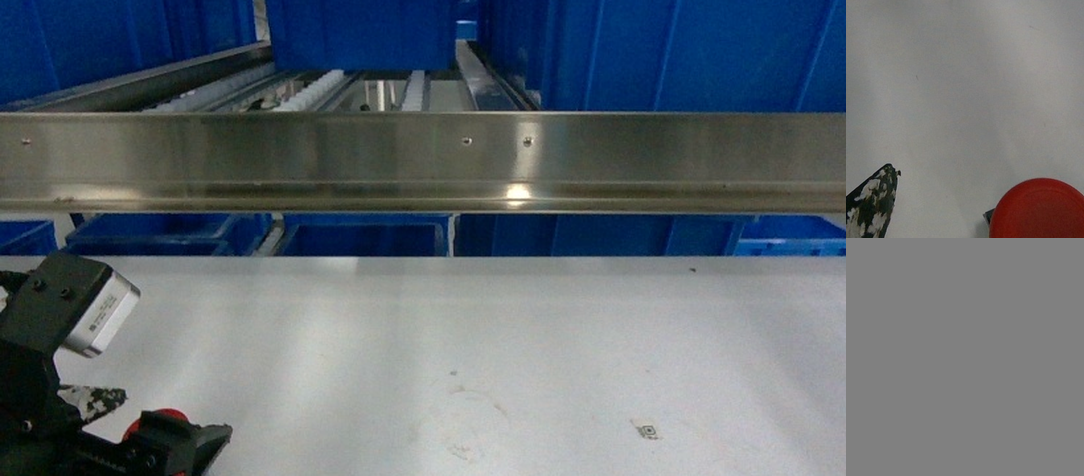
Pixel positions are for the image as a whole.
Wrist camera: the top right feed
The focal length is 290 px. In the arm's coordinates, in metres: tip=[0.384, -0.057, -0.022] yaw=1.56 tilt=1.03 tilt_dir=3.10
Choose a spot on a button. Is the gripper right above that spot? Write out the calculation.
Button: pixel (1046, 228)
Going straight down, the gripper lands at: (1019, 174)
Error right in the image ~ 0.007 m
Error up in the image ~ -0.017 m
Image right, in the arm's axes = (cos(yaw), sin(yaw)) = (cos(1.56), sin(1.56)) = (0.011, 1.000)
Image up, in the arm's axes = (-sin(yaw), cos(yaw)) = (-1.000, 0.011)
Move = error right * image right + error up * image up = 0.007 * (0.011, 1.000) + (-0.017) * (-1.000, 0.011) = (0.017, 0.007) m
Goal = tip + move = (0.384, -0.057) + (0.017, 0.007) = (0.401, -0.050) m
Distance to move = sqrt(0.017**2 + 0.007**2) = 0.018 m
Lined up (within 0.02 m)? 0.018 < 0.02, so yes
